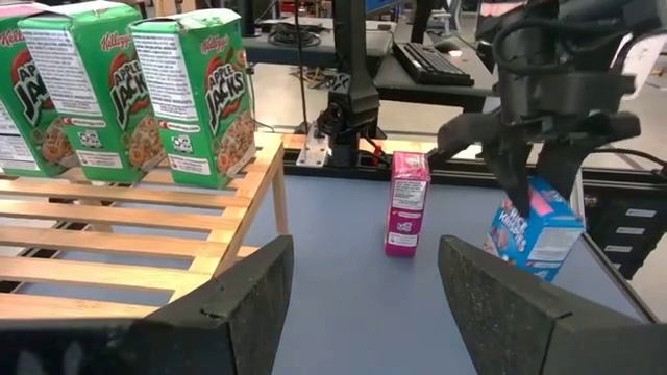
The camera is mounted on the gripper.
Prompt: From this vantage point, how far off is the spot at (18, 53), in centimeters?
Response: 24.5 cm

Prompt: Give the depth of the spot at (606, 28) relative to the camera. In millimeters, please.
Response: 276 mm

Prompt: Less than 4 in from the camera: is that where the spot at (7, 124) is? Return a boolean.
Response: False

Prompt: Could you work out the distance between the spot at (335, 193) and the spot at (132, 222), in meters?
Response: 0.364 m

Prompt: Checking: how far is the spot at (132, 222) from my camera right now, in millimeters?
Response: 233 mm

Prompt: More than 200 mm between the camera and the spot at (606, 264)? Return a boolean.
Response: True

